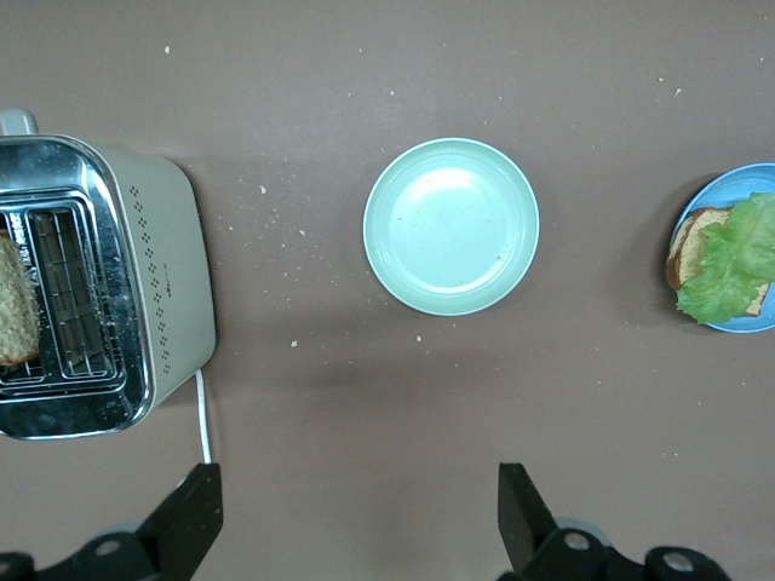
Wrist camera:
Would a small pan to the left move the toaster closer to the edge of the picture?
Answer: no
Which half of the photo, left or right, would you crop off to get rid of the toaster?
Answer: left
